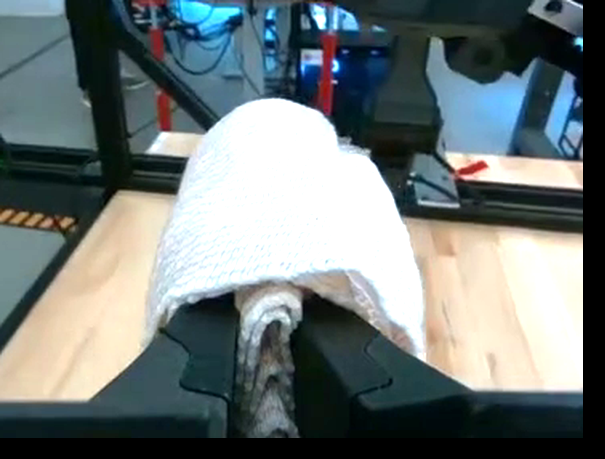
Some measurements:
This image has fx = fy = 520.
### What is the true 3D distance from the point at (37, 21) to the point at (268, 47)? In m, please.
3.12 m.

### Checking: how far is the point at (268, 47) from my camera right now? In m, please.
2.46 m.

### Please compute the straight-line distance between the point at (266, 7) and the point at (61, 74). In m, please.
1.90 m.

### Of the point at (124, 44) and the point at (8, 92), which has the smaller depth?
The point at (124, 44).

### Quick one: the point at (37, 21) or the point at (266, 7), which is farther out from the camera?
The point at (37, 21).

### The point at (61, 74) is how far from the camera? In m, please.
3.31 m.

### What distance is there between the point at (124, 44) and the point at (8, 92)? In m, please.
2.98 m.

